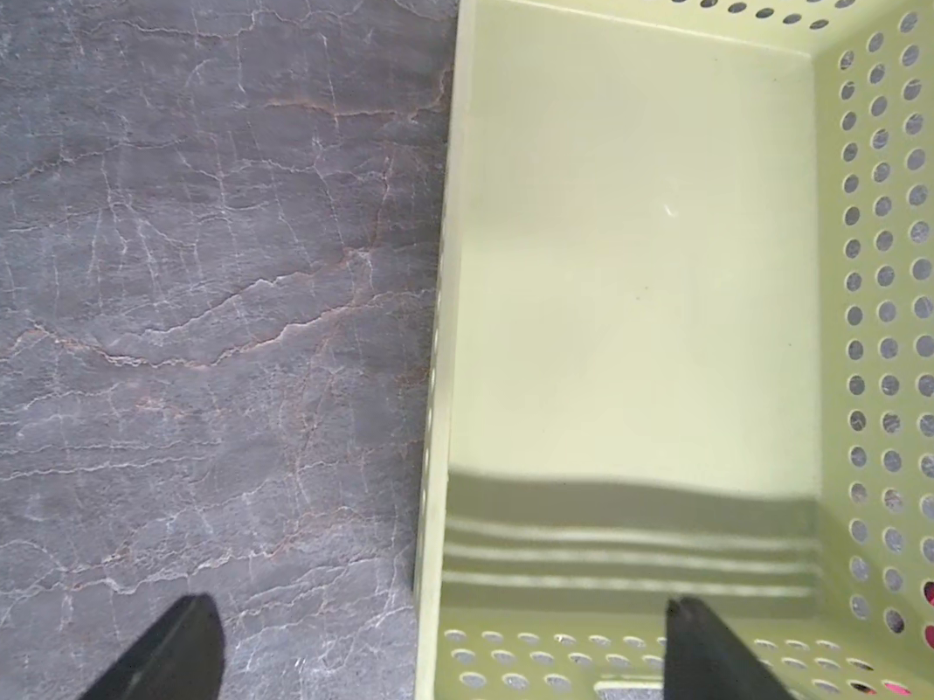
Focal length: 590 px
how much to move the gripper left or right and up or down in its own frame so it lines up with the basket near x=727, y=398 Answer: Right 13.9 cm; down 7.6 cm.
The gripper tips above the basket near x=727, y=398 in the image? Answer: No.
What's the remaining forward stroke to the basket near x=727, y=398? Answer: 16.5 cm.
